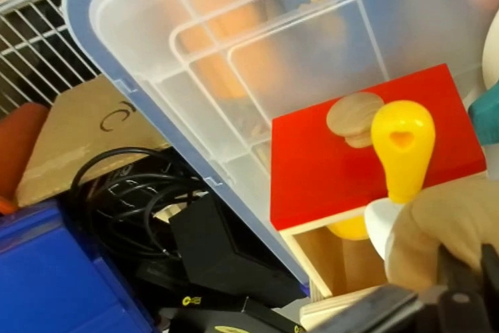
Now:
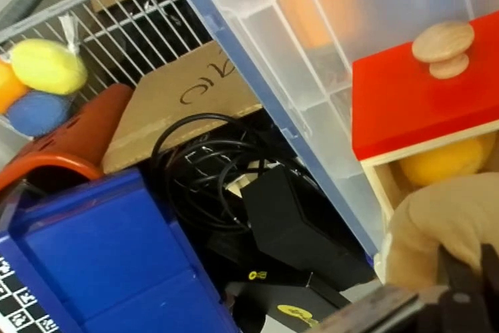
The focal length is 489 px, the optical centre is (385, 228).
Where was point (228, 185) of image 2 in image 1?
[156, 213]
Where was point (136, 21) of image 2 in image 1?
[47, 39]
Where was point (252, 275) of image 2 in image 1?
[186, 300]
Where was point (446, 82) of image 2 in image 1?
[362, 151]
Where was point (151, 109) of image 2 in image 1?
[69, 134]
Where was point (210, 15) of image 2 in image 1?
[121, 79]
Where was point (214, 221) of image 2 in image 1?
[142, 249]
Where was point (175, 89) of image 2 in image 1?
[94, 112]
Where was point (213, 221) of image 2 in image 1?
[142, 250]
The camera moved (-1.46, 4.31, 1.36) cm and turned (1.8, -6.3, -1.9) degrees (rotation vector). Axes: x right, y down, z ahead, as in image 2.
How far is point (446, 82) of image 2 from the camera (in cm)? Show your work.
In image 1: (362, 151)
Lens distortion: small
Without the rotation = (362, 151) rotated by (-1.8, 6.3, 1.9) degrees = (418, 167)
Disparity in y = 167 - 82 = 85 px
Pixels from centre = 167 - 228 = -61 px
Depth = (focal length * move down - pixels from centre * move ahead) / disparity = (489 * 4.31 - (-61) * 1.36) / 85 = (2107.59 - (-82.96)) / 85 = 2190.55 / 85 = 25.8 cm
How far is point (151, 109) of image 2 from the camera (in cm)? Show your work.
In image 1: (69, 134)
Lens distortion: small
Without the rotation = (69, 134) rotated by (-1.8, 6.3, 1.9) degrees = (145, 146)
Disparity in y = 146 - 109 = 37 px
Pixels from centre = 146 - 228 = -82 px
Depth = (focal length * move down - pixels from centre * move ahead) / disparity = (489 * 4.31 - (-82) * 1.36) / 37 = (2107.59 - (-111.52)) / 37 = 2219.11 / 37 = 60.0 cm
